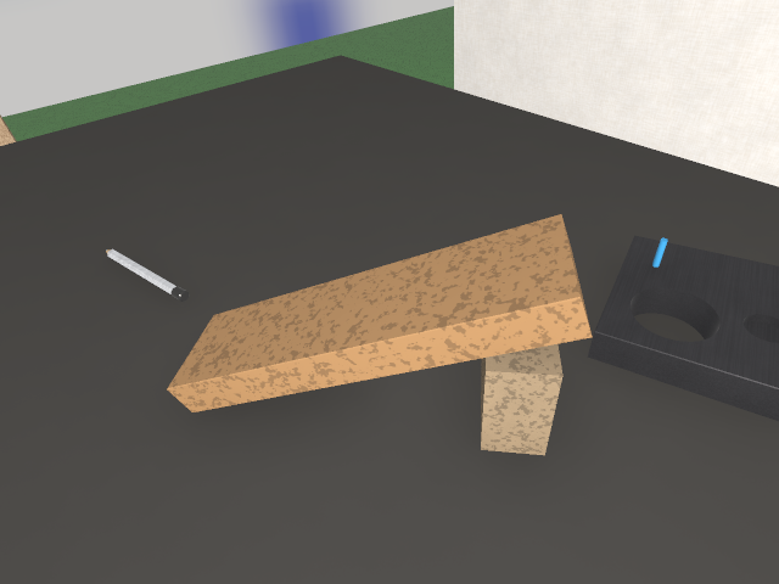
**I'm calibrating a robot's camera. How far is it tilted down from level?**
40 degrees.

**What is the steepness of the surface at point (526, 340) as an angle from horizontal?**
90 degrees.

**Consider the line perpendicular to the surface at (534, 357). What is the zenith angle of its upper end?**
0 degrees.

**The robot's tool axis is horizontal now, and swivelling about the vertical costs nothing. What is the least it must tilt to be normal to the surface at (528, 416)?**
0 degrees.

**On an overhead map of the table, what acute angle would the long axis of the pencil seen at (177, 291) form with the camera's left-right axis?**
37 degrees.

